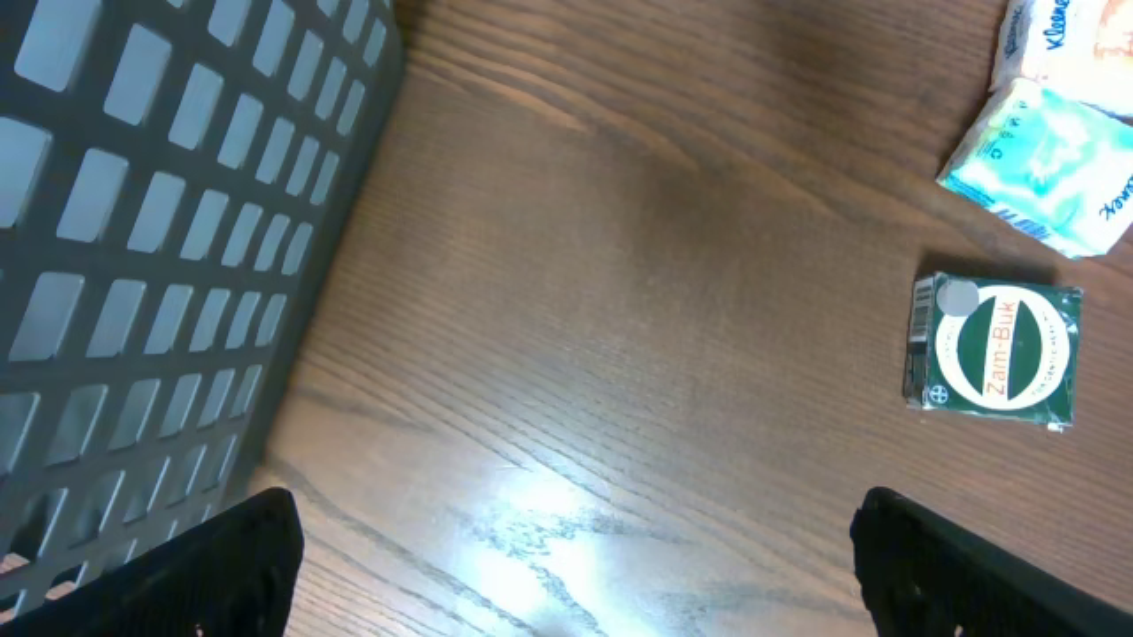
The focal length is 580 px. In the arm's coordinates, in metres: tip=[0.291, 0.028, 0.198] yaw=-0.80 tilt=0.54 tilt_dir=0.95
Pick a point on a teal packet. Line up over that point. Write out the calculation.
Teal packet: pixel (1040, 165)
Going straight down, the gripper lands at: (609, 415)
Gap right in the image ≈ 0.193 m
Gap up in the image ≈ 0.117 m
Image right, in the arm's axes = (cos(yaw), sin(yaw)) = (cos(-0.80), sin(-0.80)) = (0.697, -0.717)
Image up, in the arm's axes = (-sin(yaw), cos(yaw)) = (0.717, 0.697)
Move = gap right × image right + gap up × image up = 0.193 × (0.697, -0.717) + 0.117 × (0.717, 0.697) = (0.218, -0.057) m
Goal = tip + move = (0.291, 0.028) + (0.218, -0.057) = (0.509, -0.029) m
Distance to move = √(0.218² + (-0.057)²) = 0.225 m
Lined up to begin with (within 0.02 m)? 0.225 ≥ 0.02, so no
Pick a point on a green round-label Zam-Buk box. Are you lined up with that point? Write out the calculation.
Green round-label Zam-Buk box: pixel (994, 328)
Going straight down, the gripper lands at: (609, 415)
Gap right in the image ≈ 0.174 m
Gap up in the image ≈ 0.044 m
Image right, in the arm's axes = (cos(yaw), sin(yaw)) = (cos(-0.80), sin(-0.80)) = (0.697, -0.717)
Image up, in the arm's axes = (-sin(yaw), cos(yaw)) = (0.717, 0.697)
Move = gap right × image right + gap up × image up = 0.174 × (0.697, -0.717) + 0.044 × (0.717, 0.697) = (0.153, -0.094) m
Goal = tip + move = (0.291, 0.028) + (0.153, -0.094) = (0.444, -0.066) m
Distance to move = √(0.153² + (-0.094)²) = 0.180 m
Lined up (within 0.02 m)? 0.180 ≥ 0.02, so no
